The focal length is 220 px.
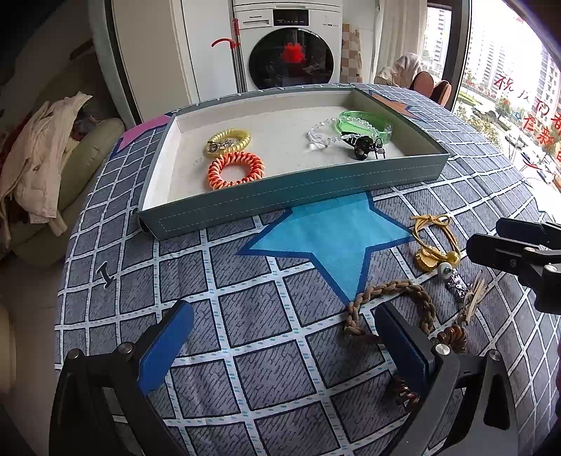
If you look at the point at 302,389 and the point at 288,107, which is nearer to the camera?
the point at 302,389

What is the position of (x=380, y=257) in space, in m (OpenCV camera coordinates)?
(0.068, 0.013, 0.140)

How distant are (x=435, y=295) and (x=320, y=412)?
0.106m

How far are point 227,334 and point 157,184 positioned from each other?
143mm

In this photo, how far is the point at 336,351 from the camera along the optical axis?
0.107 meters

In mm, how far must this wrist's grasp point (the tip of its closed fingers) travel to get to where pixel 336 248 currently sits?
50

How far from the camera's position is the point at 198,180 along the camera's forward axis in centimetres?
19.5

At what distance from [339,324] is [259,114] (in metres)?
0.293

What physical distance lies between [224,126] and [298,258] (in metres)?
0.227

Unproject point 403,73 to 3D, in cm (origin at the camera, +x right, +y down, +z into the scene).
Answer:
(58.6, -80.9, 69.0)

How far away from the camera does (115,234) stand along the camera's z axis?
16.8 cm

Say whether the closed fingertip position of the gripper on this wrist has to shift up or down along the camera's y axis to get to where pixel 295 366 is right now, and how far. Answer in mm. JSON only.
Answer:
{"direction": "down", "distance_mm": 34}

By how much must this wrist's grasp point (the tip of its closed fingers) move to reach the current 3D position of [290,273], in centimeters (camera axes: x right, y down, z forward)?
(0.5, -1.3, 0.7)

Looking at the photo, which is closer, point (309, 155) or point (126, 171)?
point (309, 155)

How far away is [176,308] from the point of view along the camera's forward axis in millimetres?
96

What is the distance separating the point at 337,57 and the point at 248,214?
1.362 metres

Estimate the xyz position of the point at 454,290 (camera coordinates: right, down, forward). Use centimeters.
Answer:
(12.7, 3.7, 12.0)

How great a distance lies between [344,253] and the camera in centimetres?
14.3

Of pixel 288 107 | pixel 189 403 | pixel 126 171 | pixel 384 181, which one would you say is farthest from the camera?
pixel 288 107

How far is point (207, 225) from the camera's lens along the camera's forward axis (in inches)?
6.26

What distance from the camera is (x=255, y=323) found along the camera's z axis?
0.119 metres

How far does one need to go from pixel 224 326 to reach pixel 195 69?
1311mm

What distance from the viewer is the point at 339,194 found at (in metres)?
0.171

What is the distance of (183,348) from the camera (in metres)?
0.110

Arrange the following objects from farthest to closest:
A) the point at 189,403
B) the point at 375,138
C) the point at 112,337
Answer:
the point at 375,138 > the point at 112,337 > the point at 189,403

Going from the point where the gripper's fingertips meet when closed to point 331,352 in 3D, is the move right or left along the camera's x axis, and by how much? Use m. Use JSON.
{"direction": "right", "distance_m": 0.027}

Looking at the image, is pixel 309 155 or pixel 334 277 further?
pixel 309 155
